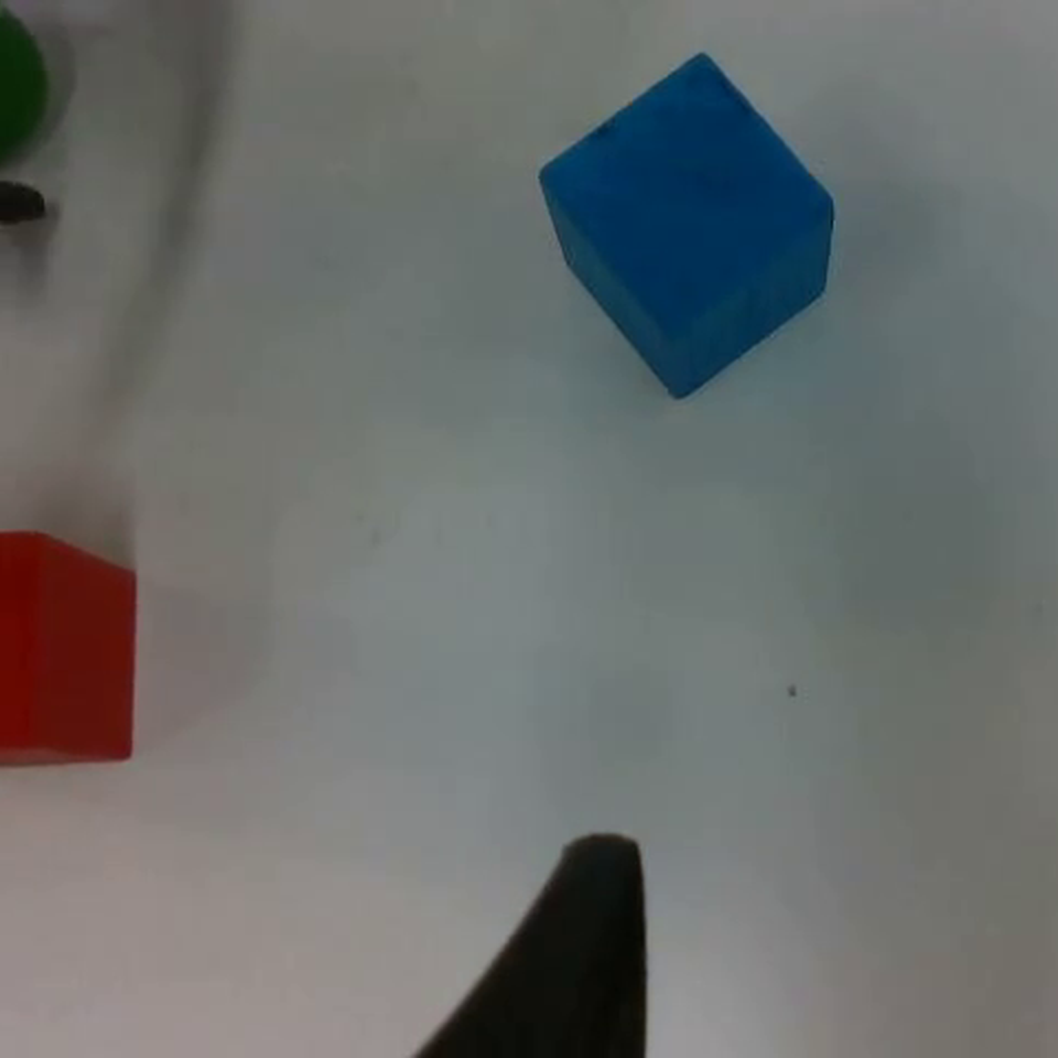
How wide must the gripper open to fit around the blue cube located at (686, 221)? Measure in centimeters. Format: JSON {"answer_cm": 6.3}
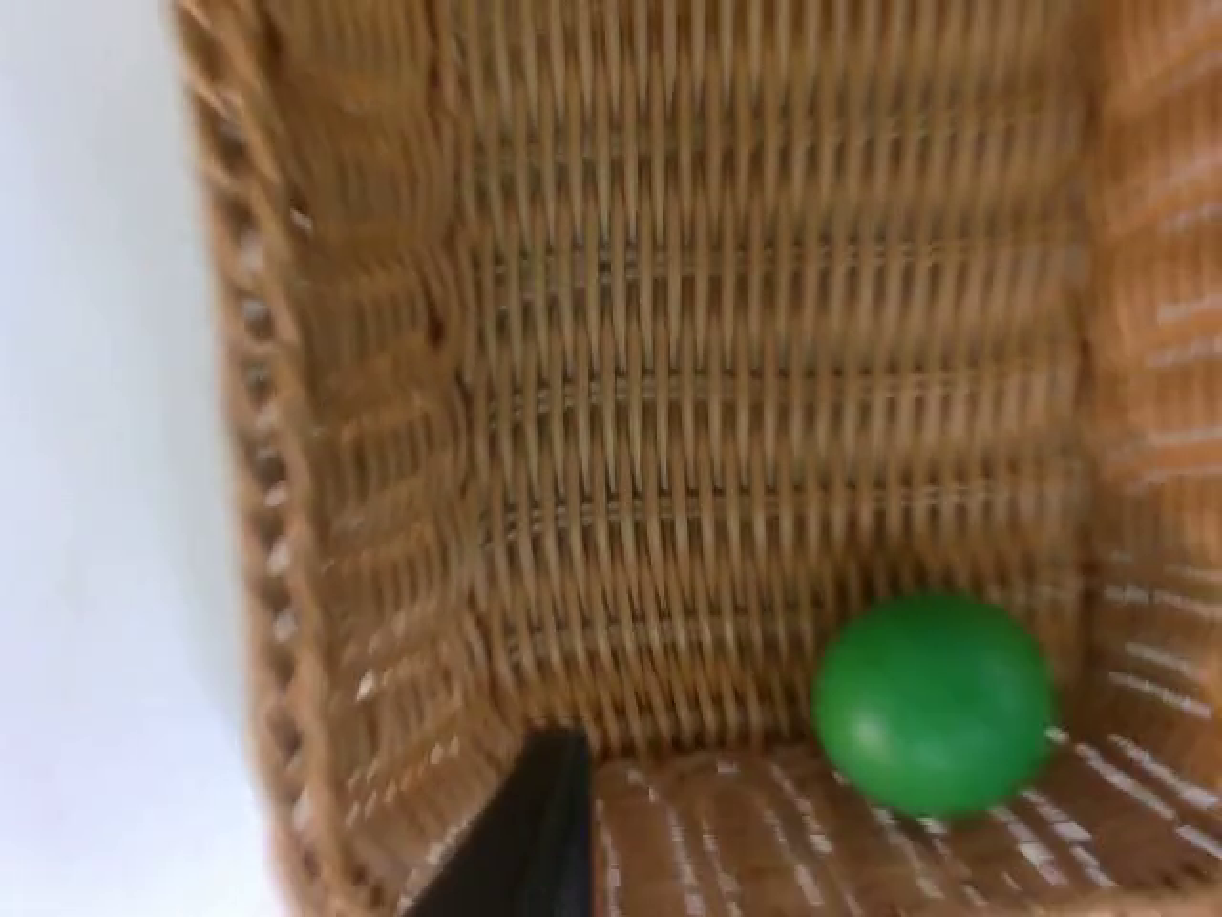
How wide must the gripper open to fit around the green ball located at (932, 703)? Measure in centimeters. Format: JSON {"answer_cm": 4.3}
